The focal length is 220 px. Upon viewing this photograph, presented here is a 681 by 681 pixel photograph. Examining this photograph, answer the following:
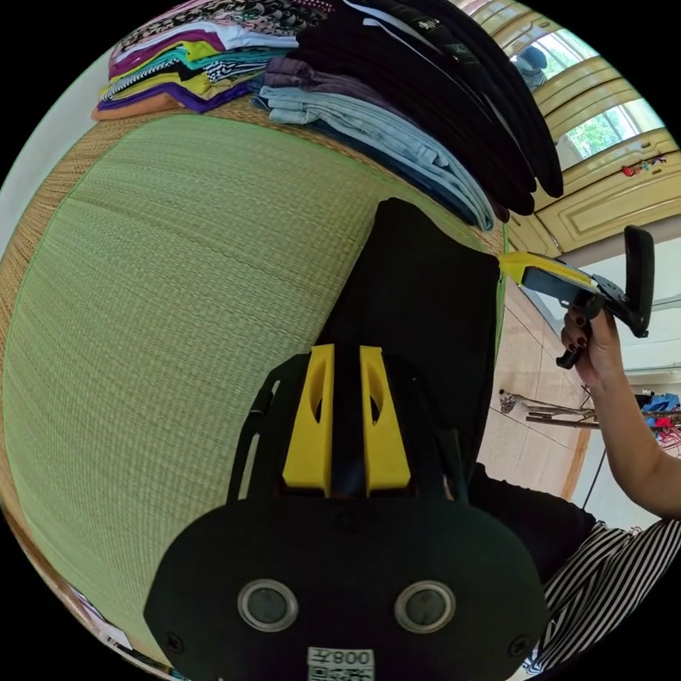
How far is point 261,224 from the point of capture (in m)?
0.194

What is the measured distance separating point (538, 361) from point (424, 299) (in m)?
1.670

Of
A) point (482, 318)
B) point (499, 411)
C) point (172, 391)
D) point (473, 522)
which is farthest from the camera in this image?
point (499, 411)

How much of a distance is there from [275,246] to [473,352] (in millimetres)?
248

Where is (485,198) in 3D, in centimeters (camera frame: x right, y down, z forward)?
(20.4, -20.8, 23.5)

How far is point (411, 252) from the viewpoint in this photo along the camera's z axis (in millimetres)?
232

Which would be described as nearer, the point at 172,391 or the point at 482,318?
the point at 172,391

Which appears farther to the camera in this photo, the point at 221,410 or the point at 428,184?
the point at 428,184

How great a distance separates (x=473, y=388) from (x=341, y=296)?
0.611 feet

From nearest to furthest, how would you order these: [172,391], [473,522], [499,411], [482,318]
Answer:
[473,522] < [172,391] < [482,318] < [499,411]

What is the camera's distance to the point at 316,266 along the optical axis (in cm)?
20.4

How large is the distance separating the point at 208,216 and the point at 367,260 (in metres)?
0.171

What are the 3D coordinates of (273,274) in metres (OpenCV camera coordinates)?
(-0.062, -0.062, 0.192)

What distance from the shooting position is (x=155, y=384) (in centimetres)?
14.8

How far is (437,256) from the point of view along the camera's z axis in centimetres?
24.1

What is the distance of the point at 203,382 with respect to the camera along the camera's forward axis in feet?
0.537

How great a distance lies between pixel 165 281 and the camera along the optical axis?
0.161m

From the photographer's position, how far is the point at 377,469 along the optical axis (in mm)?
61

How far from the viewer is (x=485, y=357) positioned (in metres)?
0.237

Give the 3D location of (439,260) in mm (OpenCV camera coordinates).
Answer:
(119, -98, 241)

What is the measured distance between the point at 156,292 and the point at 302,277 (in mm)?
140

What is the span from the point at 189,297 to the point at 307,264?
0.373 ft

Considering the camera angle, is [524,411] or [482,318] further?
[524,411]
